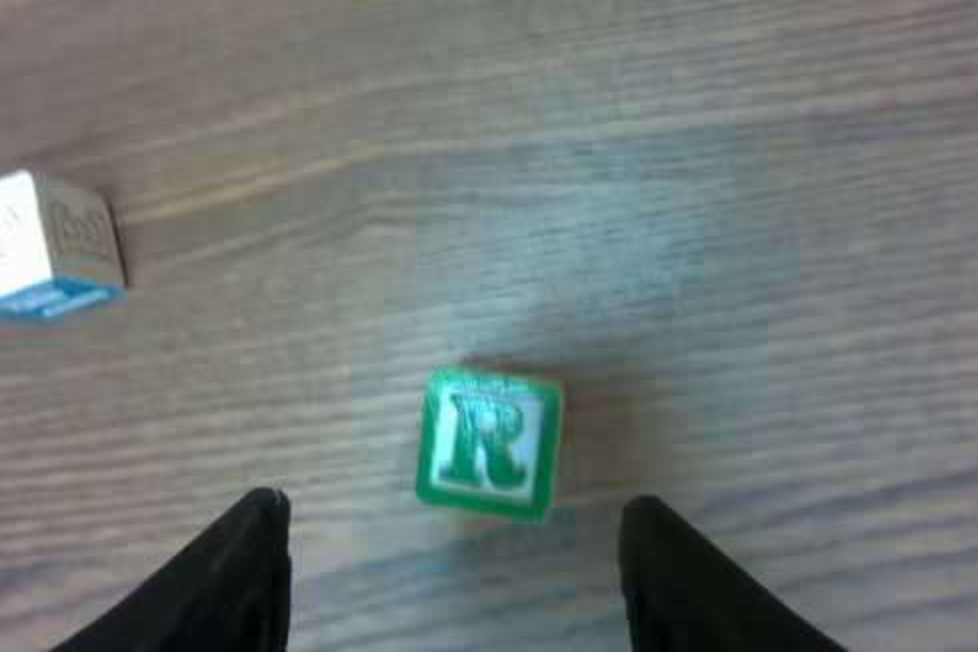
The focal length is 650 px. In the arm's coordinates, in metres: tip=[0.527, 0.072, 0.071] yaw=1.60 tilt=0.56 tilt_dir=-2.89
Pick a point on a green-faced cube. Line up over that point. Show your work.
Green-faced cube: pixel (491, 413)
Where the gripper would land: (503, 475)
Gap right in the image ≈ -0.003 m
Gap up in the image ≈ 0.013 m
Image right, in the arm's axes = (cos(yaw), sin(yaw)) = (cos(1.60), sin(1.60)) = (-0.029, 1.000)
Image up, in the arm's axes = (-sin(yaw), cos(yaw)) = (-1.000, -0.029)
Move = gap right * image right + gap up * image up = -0.003 * (-0.029, 1.000) + 0.013 * (-1.000, -0.029) = (-0.013, -0.003) m
Target = tip + move = (0.527, 0.072) + (-0.013, -0.003) = (0.514, 0.069) m
Distance to move = sqrt((-0.013)^2 + (-0.003)^2) = 0.013 m
Lined up already (within 0.02 m)? 0.013 < 0.02, so yes
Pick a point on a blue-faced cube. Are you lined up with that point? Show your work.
Blue-faced cube: pixel (29, 231)
Where the gripper would land: (503, 475)
Gap right in the image ≈ -0.124 m
Gap up in the image ≈ 0.058 m
Image right, in the arm's axes = (cos(yaw), sin(yaw)) = (cos(1.60), sin(1.60)) = (-0.029, 1.000)
Image up, in the arm's axes = (-sin(yaw), cos(yaw)) = (-1.000, -0.029)
Move = gap right * image right + gap up * image up = -0.124 * (-0.029, 1.000) + 0.058 * (-1.000, -0.029) = (-0.054, -0.126) m
Target = tip + move = (0.527, 0.072) + (-0.054, -0.126) = (0.473, -0.054) m
Distance to move = sqrt((-0.054)^2 + (-0.126)^2) = 0.137 m
Lined up (within 0.02 m)? 0.137 >= 0.02, so no
